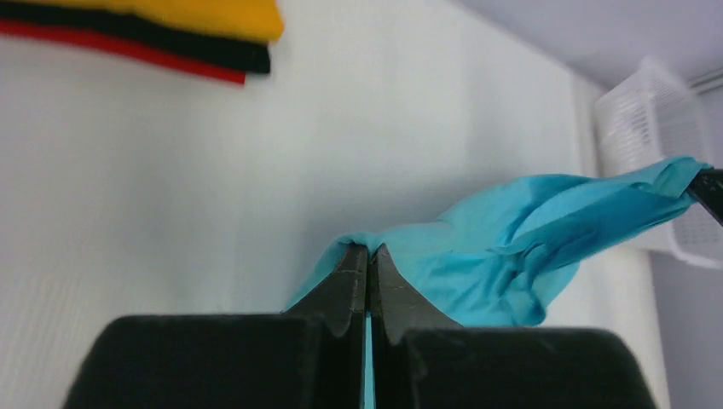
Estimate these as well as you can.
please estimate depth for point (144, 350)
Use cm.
I'd estimate 3.2 cm.

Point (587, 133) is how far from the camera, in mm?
Depth: 687 mm.

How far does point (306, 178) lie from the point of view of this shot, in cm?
It's roughly 37.7 cm from the lens.

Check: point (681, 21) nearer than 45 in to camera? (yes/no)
yes

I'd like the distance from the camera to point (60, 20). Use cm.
26.7 cm, roughly.

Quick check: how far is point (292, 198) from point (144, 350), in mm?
Close to 338 mm.

